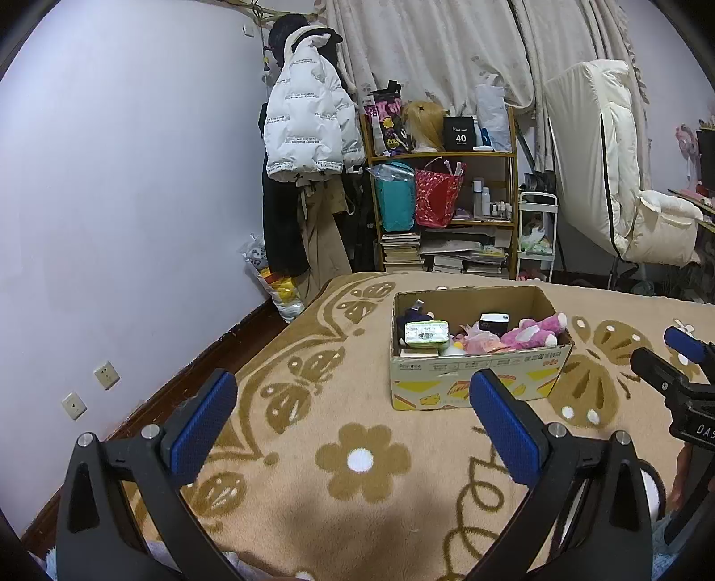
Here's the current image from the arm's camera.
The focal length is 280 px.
Distance to the wooden shelf at pixel x=482, y=222 exceeds distance to the white puffer jacket at pixel x=309, y=134 by how much? Tell me briefly.
246 mm more distance.
How far back from the lens is the pink plush toy at pixel x=534, y=332? Tell me briefly.
Close to 305 mm.
Distance from camera to the green-white pack at pixel x=427, y=334: does it exceed 200 mm?
yes
How much further away from here is the surface at x=391, y=253 than the small black box at pixel x=494, y=321? Tell me briefly.
The surface at x=391, y=253 is farther by 950 mm.
